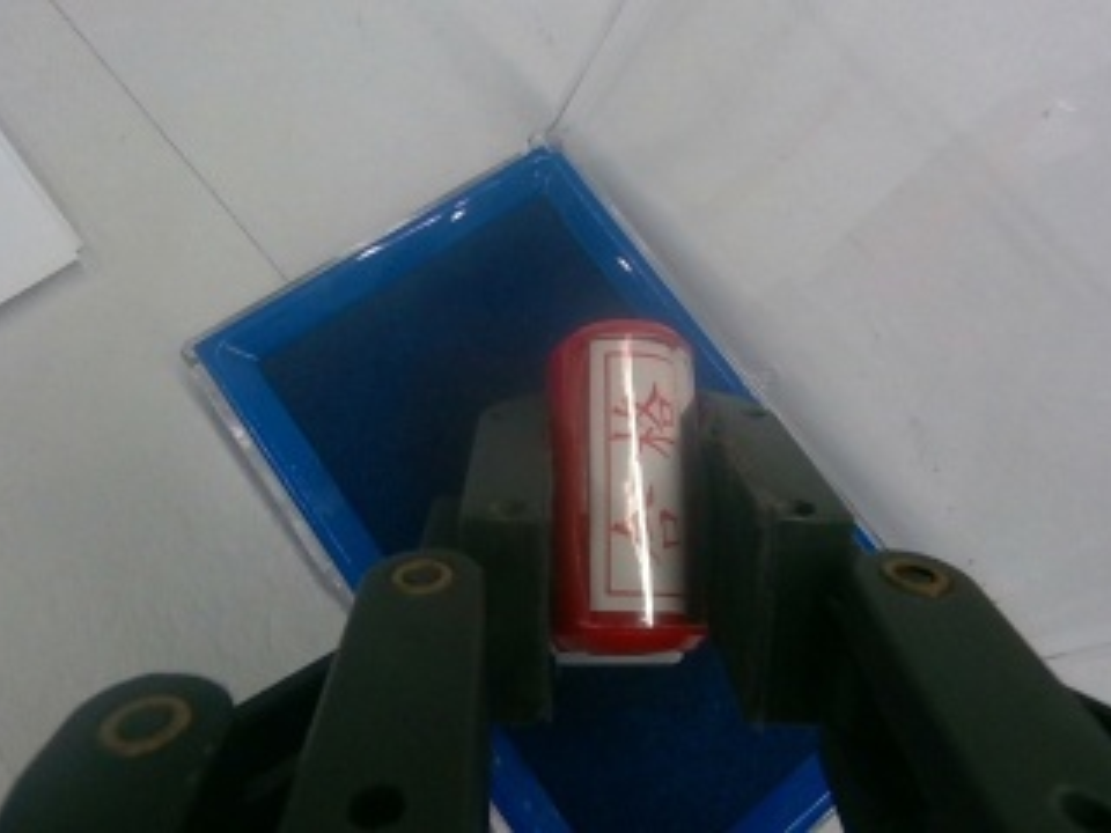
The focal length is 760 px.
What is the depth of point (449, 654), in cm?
6.0
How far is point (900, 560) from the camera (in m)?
0.073
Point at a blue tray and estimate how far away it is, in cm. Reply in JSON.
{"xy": [352, 373], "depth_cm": 14.0}
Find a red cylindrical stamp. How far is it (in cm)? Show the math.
Pixel: (623, 359)
Edges: (623, 320), (628, 654)
Apparent span = sqrt((628 - 623)^2 + (654 - 320)^2) = 334 px
True span ≈ 4.1 cm
Depth = focal length * true span / apparent span = 760 * 4.1 / 334 = 9.3 cm
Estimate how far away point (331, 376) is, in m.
0.140
